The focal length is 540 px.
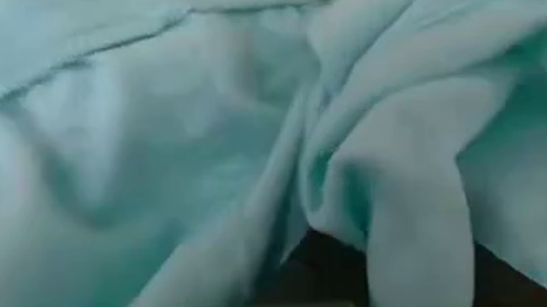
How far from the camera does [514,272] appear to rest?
6.8cm

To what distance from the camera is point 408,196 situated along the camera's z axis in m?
0.078

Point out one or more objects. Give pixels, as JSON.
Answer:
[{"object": "cloth", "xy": [350, 103]}]

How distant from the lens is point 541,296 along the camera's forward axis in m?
0.062

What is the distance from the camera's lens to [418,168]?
81 mm

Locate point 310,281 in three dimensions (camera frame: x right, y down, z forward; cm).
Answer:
(0.5, 1.6, 6.9)

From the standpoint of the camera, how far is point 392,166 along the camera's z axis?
81mm

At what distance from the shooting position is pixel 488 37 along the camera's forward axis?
101mm

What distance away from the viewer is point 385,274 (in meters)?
0.070

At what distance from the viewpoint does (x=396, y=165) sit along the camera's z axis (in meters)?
0.081
